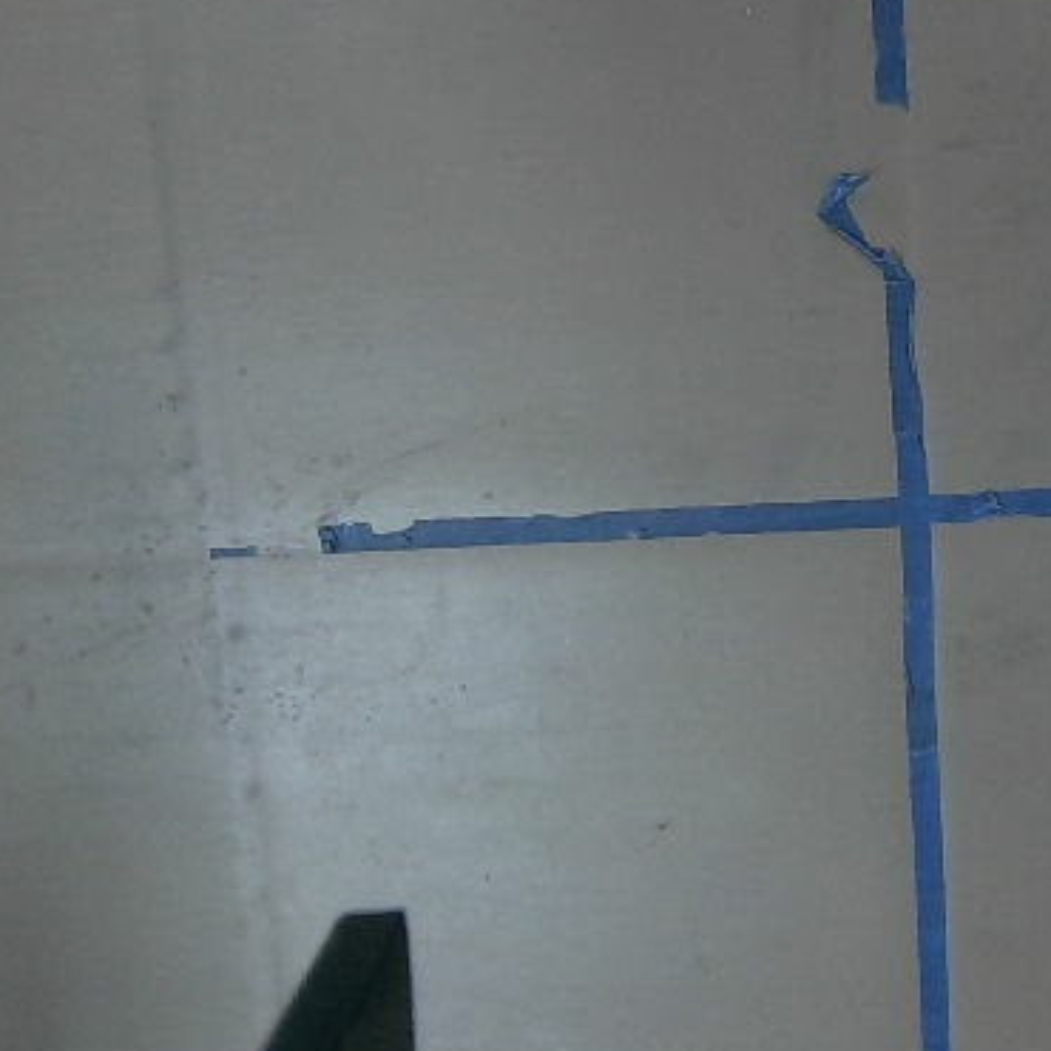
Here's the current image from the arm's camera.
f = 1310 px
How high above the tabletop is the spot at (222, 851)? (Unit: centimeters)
It's 0.0 centimeters up.

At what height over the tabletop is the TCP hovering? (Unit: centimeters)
The drop is 29.4 centimeters.

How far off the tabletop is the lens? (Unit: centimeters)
It's 44.5 centimeters up.

